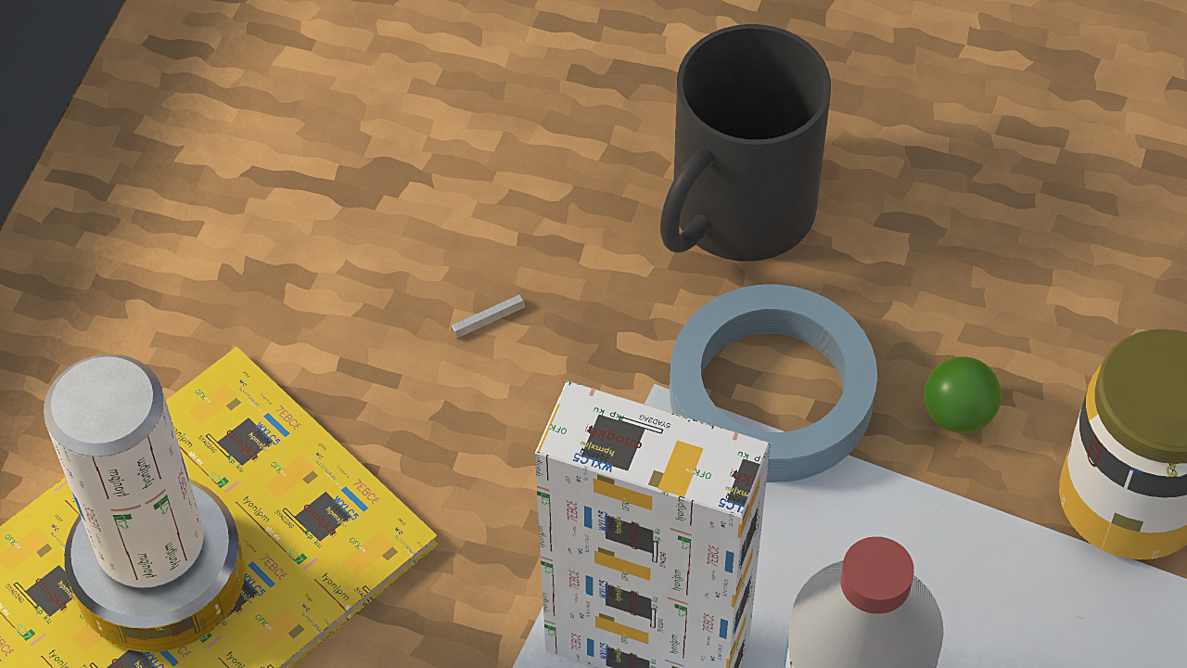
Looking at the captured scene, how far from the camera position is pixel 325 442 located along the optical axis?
1.251 metres

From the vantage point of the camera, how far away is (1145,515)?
117.5 cm

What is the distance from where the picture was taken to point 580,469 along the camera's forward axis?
1.030 m

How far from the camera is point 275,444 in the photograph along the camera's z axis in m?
1.251

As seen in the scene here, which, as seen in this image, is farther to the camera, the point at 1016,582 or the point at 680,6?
the point at 680,6

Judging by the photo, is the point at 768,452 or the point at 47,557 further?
the point at 47,557

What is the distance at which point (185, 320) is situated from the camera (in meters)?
1.306

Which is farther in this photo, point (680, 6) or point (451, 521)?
point (680, 6)

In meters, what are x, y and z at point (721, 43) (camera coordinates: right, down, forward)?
(0.068, -0.155, 1.284)

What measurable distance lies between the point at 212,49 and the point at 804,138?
1.229ft

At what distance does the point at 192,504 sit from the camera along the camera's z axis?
1.145 meters

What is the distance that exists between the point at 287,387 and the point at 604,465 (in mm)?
305

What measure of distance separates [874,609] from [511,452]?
29.7 centimetres

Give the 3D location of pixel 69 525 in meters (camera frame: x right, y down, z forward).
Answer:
(-0.266, 0.097, 1.225)

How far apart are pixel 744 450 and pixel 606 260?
31.3 cm

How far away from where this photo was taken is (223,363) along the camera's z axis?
1.278 meters

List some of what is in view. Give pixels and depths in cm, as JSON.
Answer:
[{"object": "can", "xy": [125, 468], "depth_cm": 107.0}, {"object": "mug", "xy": [740, 175], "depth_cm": 126.0}]

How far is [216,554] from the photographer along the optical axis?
1.176m
